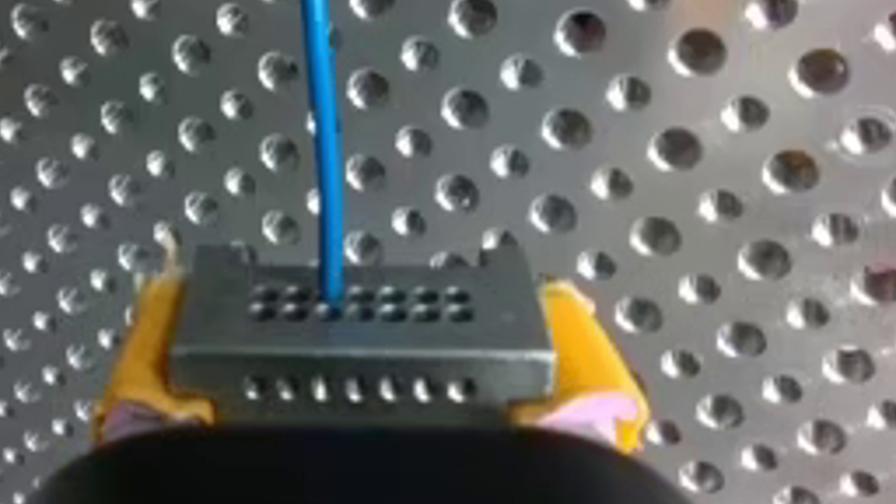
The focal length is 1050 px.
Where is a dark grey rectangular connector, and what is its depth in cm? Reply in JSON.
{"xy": [428, 351], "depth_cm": 11.1}
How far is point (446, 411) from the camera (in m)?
0.11
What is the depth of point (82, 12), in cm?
22.9
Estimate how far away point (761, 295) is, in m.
0.21
